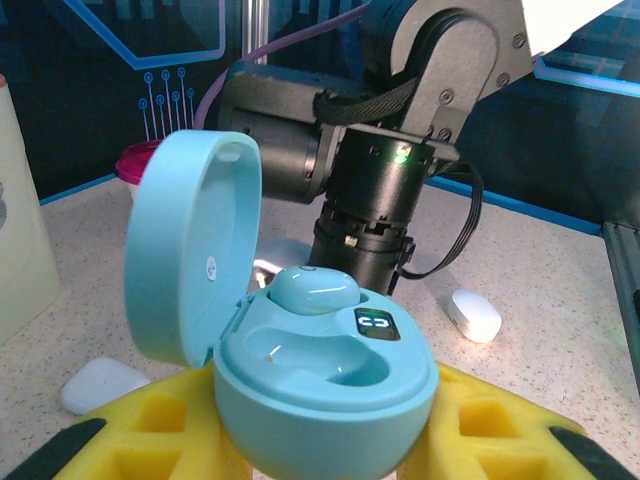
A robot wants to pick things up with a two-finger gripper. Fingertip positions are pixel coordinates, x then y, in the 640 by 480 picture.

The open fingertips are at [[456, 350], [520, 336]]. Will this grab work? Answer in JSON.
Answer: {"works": false, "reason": "slips"}

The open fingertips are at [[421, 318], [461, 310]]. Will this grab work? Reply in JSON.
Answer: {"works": false, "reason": "finger_hits_object"}

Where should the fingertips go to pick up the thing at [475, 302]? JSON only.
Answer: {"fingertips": [[437, 329], [505, 317]]}

